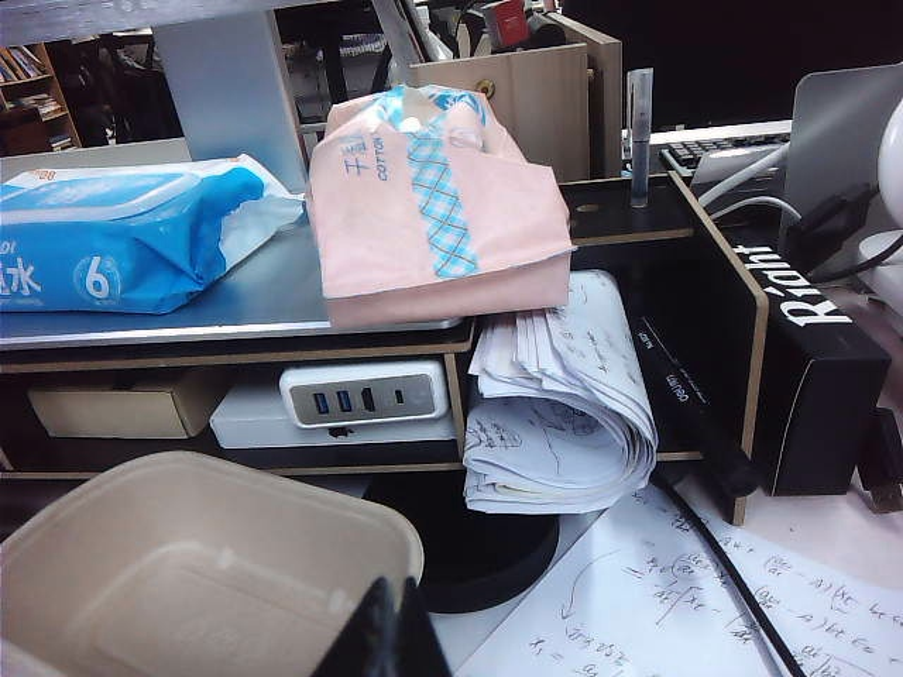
**How far should I advance the hand so its fingertips are level with the pink tissue pack?
A: 135.8 cm B: 71.6 cm C: 19.9 cm D: 37.7 cm**
C: 19.9 cm

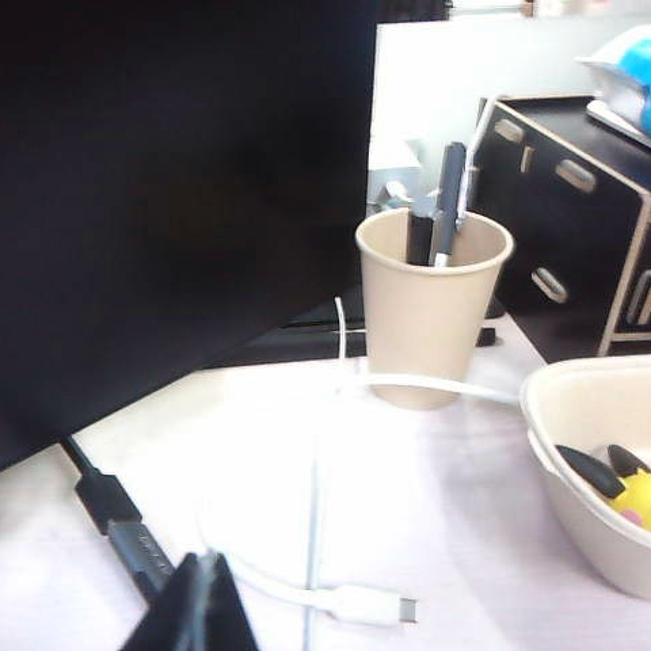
**How far should I advance the hand so its fingertips are level with the black monitor seen at (68, 204)?
A: 14.3 cm B: 30.0 cm**
A: 14.3 cm

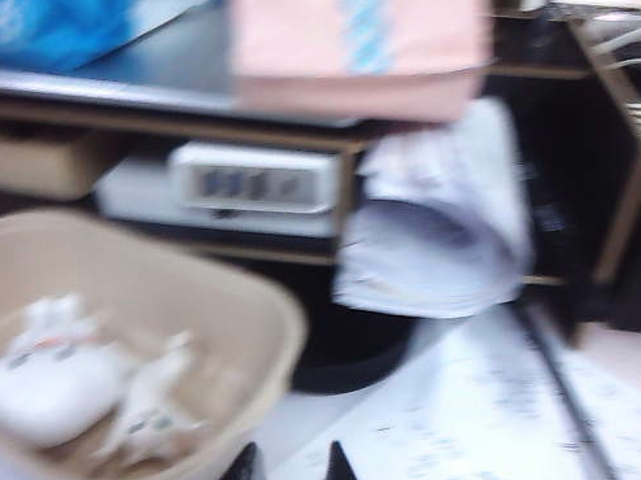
**How far should I advance the hand so its fingertips are level with the round white doll seen at (42, 389)?
A: 10.0 cm B: 4.9 cm C: 1.2 cm D: 2.4 cm**
A: 10.0 cm

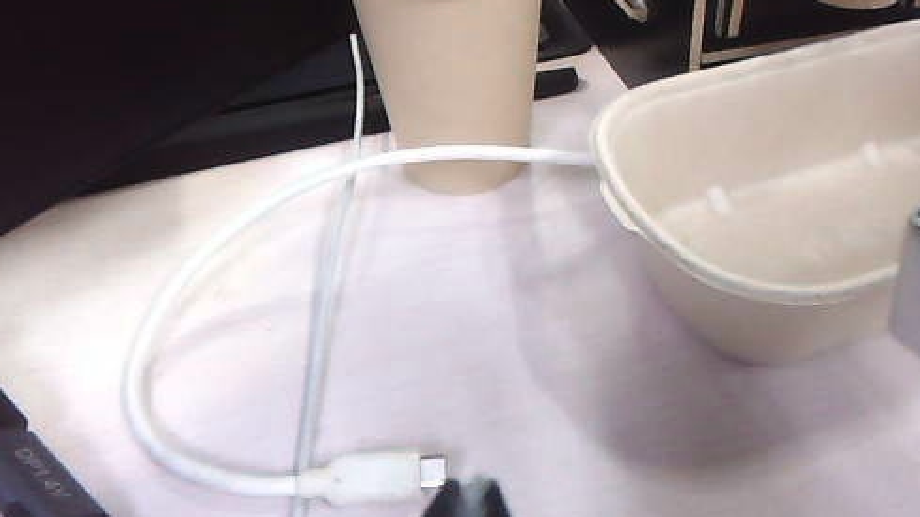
**How far should I advance the hand so its fingertips are level with the paper cup seen at (444, 34)?
A: 20.1 cm B: 9.2 cm**
A: 20.1 cm

